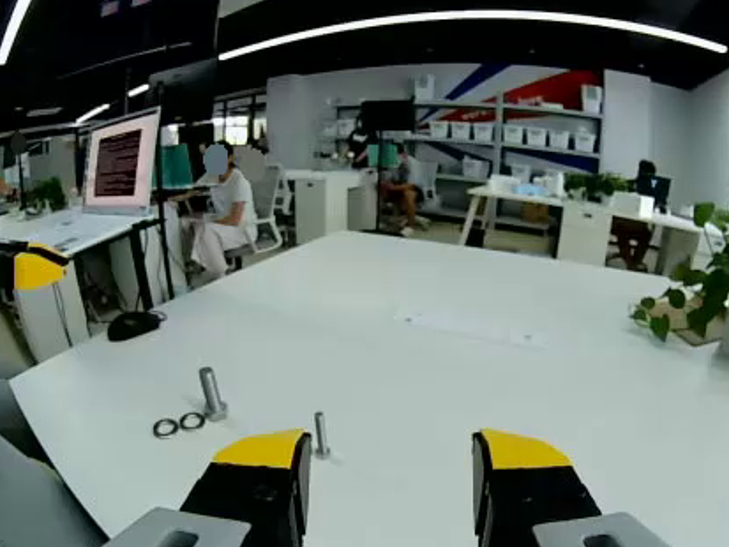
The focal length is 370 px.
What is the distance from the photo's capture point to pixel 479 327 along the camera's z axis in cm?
66.7

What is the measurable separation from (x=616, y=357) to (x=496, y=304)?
0.299 m

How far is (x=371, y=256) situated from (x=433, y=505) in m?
0.894

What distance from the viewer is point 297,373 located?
533 millimetres

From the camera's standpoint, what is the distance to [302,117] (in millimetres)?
5192

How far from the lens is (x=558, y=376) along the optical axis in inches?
19.38

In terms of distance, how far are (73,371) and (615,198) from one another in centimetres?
287.1

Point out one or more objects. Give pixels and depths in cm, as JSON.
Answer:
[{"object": "stud", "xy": [212, 392], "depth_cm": 42.6}, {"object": "small bolt", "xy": [322, 436], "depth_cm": 38.5}]

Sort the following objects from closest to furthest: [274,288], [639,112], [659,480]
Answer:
[659,480], [274,288], [639,112]

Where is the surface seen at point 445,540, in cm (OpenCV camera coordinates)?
(6.8, 23.4, 25.9)

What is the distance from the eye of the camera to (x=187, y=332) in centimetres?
64.9

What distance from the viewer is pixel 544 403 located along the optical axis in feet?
1.427

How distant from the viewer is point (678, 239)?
221.5cm

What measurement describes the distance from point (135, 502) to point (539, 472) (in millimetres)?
391

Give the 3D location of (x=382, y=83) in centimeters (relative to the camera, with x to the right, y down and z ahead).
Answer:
(23.1, -267.6, 477.7)

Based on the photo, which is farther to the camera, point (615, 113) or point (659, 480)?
point (615, 113)

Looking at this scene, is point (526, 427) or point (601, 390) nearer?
point (526, 427)

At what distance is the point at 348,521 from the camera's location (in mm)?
287
